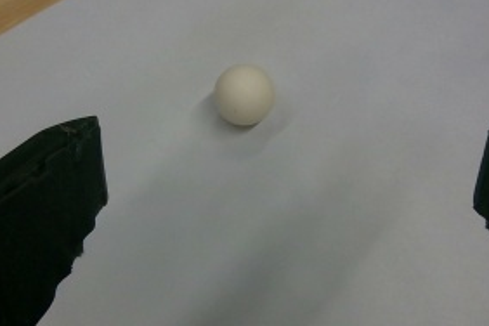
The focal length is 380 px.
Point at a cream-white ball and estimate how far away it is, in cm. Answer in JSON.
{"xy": [243, 87], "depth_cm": 23.3}
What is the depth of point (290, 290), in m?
0.203
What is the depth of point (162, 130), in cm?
25.8
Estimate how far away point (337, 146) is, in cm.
25.0
